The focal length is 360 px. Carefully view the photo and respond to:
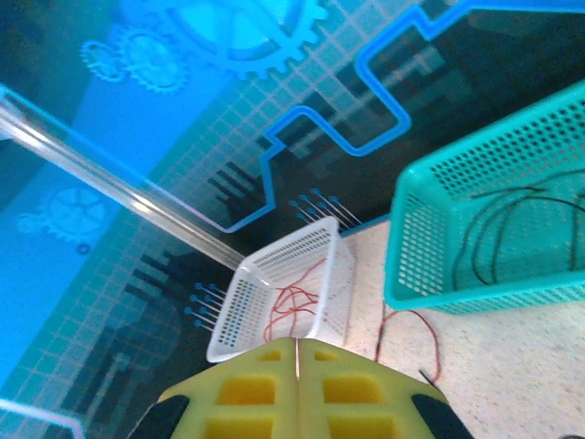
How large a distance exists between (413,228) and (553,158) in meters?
0.208

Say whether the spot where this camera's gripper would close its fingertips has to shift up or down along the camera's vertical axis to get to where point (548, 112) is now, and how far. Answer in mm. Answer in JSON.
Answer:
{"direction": "up", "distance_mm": 175}

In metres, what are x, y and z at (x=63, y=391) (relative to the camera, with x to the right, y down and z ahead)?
(-0.471, 0.345, 0.724)

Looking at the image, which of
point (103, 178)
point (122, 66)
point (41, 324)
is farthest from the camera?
point (103, 178)

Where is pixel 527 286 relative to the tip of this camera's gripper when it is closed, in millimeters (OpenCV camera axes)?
(223, 26, 246)

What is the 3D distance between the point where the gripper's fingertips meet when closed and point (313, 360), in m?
0.018

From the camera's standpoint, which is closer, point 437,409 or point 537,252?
point 437,409

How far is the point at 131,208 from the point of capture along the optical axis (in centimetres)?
93.0

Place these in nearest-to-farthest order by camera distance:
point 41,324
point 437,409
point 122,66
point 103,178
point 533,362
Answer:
1. point 437,409
2. point 533,362
3. point 122,66
4. point 41,324
5. point 103,178

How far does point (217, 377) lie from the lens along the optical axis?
0.231 feet

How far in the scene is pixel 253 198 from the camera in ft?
2.763

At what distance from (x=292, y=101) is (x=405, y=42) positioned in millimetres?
199

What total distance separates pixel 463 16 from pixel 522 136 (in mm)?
177

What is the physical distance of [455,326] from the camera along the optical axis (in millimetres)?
491

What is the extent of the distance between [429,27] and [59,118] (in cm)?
76.5

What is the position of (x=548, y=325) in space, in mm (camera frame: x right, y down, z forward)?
(292, 117, 405)

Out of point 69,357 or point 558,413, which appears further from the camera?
point 69,357

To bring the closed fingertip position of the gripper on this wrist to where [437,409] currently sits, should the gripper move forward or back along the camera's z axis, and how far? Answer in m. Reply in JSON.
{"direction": "back", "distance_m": 0.035}

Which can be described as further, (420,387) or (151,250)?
(151,250)

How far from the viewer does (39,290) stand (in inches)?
29.58

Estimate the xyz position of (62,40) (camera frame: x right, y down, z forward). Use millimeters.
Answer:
(-405, -320, 620)

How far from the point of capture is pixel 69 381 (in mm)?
735

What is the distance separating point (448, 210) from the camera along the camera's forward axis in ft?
1.963

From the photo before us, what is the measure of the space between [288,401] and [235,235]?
0.947 meters

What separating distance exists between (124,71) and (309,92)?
1.120 ft

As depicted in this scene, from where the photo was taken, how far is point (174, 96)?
25.98 inches

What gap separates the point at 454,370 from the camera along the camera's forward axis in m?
0.457
